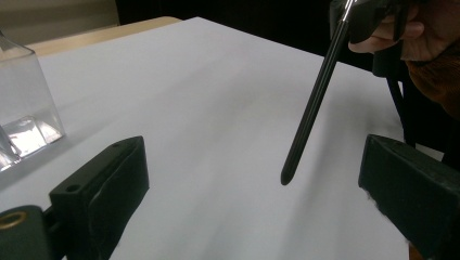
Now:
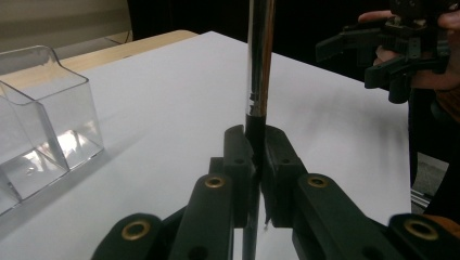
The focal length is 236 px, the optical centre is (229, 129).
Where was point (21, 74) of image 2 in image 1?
out of view
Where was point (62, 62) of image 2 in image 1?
[31, 47]
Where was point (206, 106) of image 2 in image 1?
[185, 91]
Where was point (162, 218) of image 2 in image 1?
hidden
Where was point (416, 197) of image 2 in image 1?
hidden
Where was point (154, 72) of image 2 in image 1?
[131, 56]
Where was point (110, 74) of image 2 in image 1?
[81, 58]
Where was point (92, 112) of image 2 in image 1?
[45, 91]
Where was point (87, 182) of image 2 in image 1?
[41, 171]
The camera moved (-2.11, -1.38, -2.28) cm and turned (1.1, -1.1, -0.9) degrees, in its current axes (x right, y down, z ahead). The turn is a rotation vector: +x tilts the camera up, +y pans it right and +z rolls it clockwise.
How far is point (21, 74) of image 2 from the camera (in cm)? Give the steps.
Match in image 1: out of view, so can't triangulate
Depth ≈ 20.7 cm
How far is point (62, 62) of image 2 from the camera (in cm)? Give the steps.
Match in image 1: (31, 47)
Lens distortion: small
Without the rotation = (31, 47) rotated by (-1.1, 1.1, 0.9) degrees = (41, 50)
Parallax in x = 41 - 62 = -21 px
Pixels from centre = 41 - 229 = -188 px
Depth = (focal length · move right - pixels from centre · move ahead) / parallax = (236 · (-2.11) - (-188) · (-2.28)) / (-21) = (-497.96 - 428.64) / (-21) = -926.6 / (-21) = 44.1 cm
